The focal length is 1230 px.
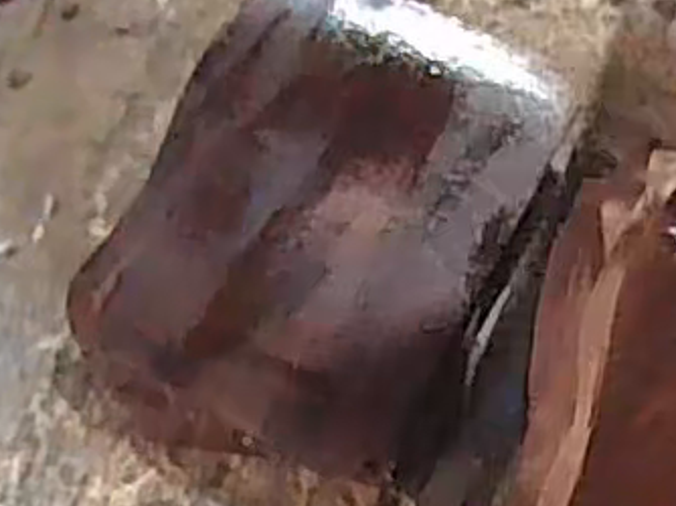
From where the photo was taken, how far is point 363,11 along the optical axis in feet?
2.348

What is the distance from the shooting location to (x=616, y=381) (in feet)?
1.555

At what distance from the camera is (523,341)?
2.082 feet

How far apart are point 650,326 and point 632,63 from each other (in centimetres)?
30.0

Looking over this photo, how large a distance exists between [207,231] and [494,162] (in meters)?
0.159

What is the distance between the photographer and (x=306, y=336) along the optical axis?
2.099 ft

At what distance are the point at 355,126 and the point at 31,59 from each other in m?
0.227

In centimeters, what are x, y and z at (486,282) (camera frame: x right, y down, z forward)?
(8.0, 1.6, 65.4)

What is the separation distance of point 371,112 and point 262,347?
14.7cm

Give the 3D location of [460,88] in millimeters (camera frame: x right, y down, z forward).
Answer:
(69, -93, 689)

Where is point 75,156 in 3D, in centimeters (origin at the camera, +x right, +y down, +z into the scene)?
(-14.8, -5.5, 73.0)

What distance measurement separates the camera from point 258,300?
2.111 feet

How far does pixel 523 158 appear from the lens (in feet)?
2.206

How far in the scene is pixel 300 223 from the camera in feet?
2.170

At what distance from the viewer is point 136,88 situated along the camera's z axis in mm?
744

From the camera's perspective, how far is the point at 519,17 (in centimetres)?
74.7

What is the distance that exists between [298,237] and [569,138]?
0.553 ft

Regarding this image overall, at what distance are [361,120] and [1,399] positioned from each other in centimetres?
23.8
